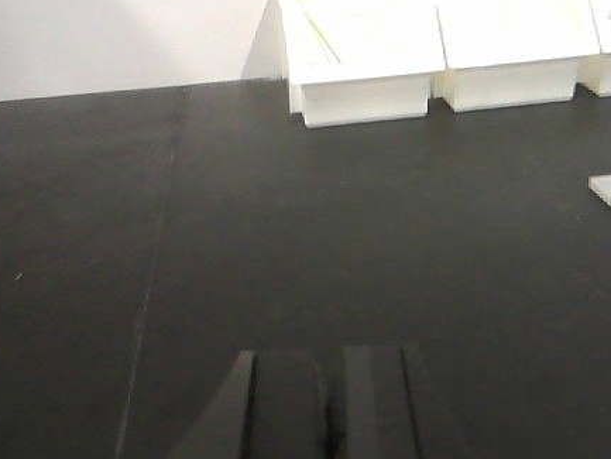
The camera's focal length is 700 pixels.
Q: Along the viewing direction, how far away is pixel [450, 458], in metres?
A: The depth is 0.084 metres.
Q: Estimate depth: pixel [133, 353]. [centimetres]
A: Depth: 40.9 centimetres.
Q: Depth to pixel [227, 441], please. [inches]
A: Around 3.5 inches.
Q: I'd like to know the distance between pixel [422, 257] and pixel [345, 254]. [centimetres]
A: Estimated: 5.5 centimetres.
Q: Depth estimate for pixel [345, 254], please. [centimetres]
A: Roughly 49.2 centimetres.
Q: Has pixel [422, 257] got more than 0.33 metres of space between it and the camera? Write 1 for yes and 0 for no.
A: 1
